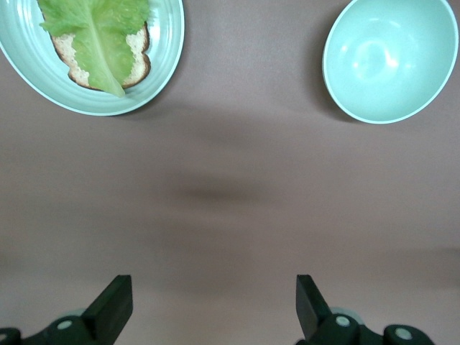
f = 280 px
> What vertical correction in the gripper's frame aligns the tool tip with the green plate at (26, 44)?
up 19.2 cm
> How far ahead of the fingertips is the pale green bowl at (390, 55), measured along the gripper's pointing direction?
roughly 16.9 cm
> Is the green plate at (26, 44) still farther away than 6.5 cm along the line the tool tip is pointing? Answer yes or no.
yes
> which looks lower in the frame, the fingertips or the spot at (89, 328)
the spot at (89, 328)
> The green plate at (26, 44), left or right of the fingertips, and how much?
left 21.5 cm
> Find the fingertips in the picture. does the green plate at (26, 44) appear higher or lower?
higher
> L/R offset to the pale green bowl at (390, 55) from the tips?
right 19.1 cm
